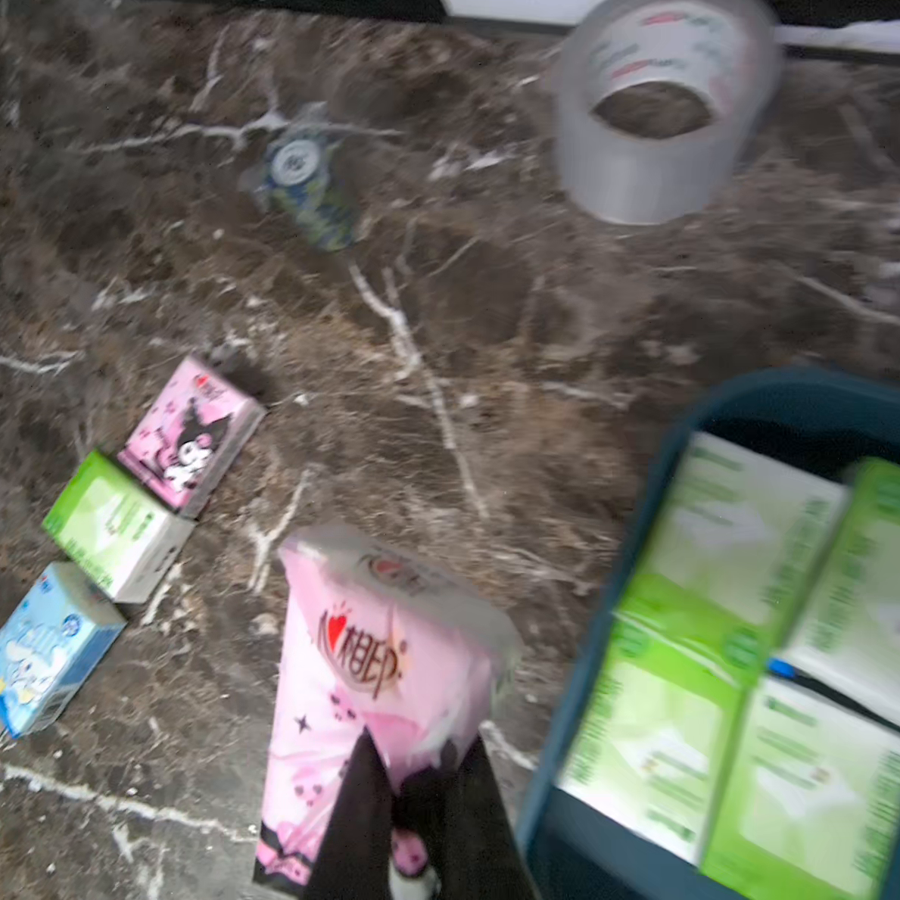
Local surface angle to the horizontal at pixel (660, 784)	2 degrees
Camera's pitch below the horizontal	73 degrees
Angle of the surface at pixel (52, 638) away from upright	88 degrees
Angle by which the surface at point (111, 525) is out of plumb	88 degrees
